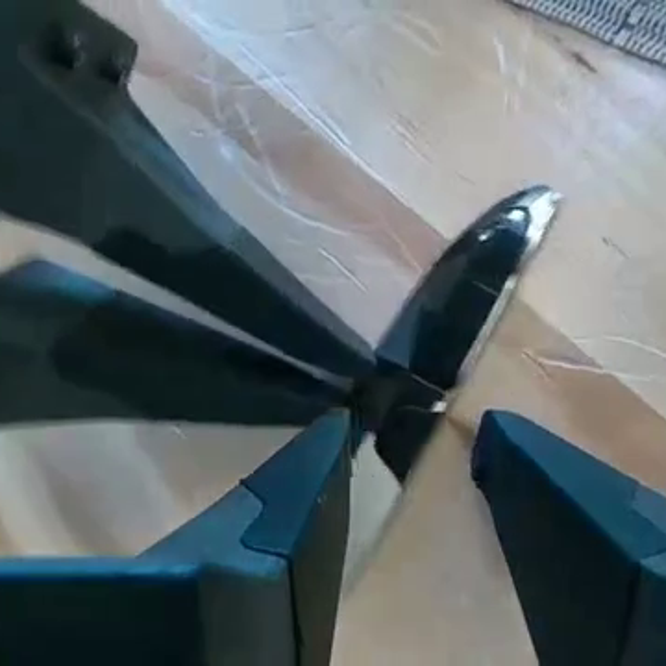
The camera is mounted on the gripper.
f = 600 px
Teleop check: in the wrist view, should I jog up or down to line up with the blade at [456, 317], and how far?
Up by 26 millimetres
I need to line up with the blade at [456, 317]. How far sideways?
Right by 2 millimetres
